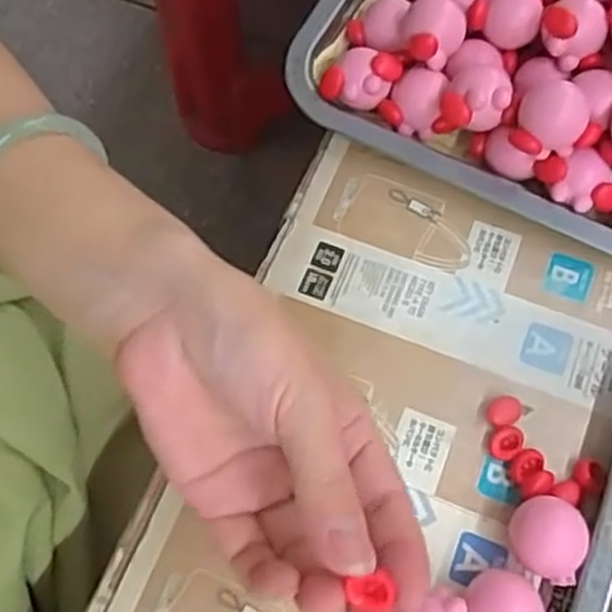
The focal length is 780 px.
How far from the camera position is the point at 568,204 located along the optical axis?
34.1 cm

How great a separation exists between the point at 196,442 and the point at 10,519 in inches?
5.58

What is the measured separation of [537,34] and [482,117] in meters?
0.06

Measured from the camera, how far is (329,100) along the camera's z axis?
14.43 inches

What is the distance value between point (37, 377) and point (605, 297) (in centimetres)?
27.5

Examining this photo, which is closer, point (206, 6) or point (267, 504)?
point (267, 504)

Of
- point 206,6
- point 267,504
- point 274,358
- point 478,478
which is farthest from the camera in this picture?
point 206,6

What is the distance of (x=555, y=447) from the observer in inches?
12.78

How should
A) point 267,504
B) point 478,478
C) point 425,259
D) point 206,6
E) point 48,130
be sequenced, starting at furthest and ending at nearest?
point 206,6
point 425,259
point 478,478
point 48,130
point 267,504

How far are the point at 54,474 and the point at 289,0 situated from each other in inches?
50.07

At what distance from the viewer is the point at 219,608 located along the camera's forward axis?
0.31 meters

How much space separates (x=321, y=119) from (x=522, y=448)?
17.4cm

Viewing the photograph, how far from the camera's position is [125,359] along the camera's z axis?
0.25 metres

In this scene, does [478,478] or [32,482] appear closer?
[478,478]

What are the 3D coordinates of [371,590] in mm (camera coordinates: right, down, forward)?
(19, 82, 229)

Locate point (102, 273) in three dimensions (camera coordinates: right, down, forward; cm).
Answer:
(-6.6, -1.1, 25.7)

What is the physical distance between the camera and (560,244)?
356mm

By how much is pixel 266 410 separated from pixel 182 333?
0.04 metres

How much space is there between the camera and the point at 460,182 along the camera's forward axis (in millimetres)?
351

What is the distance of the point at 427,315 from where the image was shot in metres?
0.35

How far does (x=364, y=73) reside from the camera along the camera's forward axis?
35.8cm

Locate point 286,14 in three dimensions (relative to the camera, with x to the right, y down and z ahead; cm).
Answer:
(-3.6, -55.9, 147.0)

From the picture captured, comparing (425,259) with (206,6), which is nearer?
(425,259)
